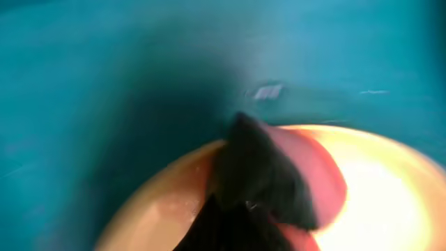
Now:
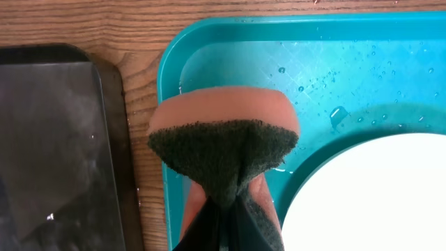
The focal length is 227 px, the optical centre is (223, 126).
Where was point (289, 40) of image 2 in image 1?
out of view
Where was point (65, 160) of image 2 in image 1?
out of view
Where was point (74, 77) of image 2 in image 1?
out of view
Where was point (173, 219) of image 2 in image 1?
out of view
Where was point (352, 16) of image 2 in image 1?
out of view
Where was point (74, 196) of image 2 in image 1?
out of view
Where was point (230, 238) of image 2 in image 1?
on the gripper
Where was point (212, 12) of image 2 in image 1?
out of view
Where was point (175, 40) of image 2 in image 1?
out of view
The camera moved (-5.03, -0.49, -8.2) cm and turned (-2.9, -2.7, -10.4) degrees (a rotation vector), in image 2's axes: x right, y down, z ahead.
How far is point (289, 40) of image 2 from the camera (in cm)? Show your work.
Match in image 1: out of view, so can't triangulate
Depth ≈ 17.6 cm
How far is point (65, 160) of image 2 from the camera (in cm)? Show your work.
Match in image 1: out of view, so can't triangulate
Depth ≈ 21.2 cm
